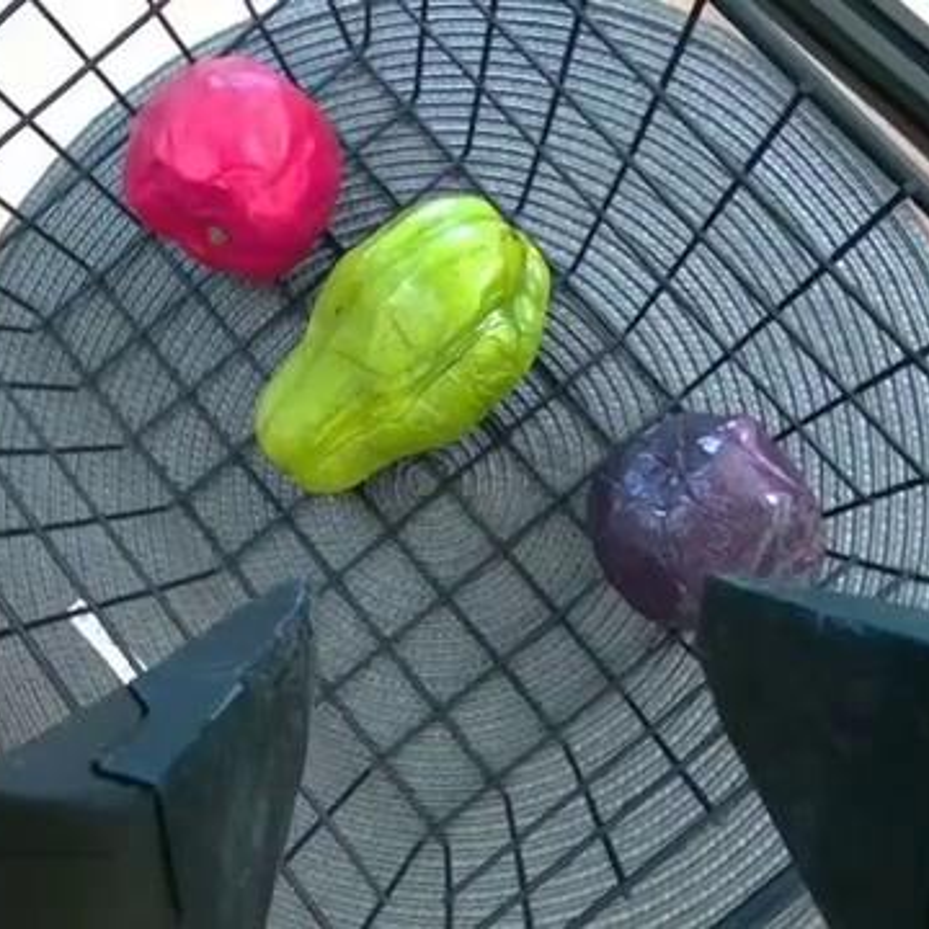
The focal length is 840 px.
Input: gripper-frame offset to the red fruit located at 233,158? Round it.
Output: 7 cm to the left, 5 cm up and 17 cm forward
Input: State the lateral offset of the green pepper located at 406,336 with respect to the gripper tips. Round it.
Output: 2 cm to the left
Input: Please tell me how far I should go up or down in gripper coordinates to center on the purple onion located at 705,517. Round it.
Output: 4 cm down
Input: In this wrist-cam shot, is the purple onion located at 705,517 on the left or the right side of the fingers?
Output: Right
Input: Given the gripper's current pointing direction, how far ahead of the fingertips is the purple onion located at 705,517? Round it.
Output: 11 cm
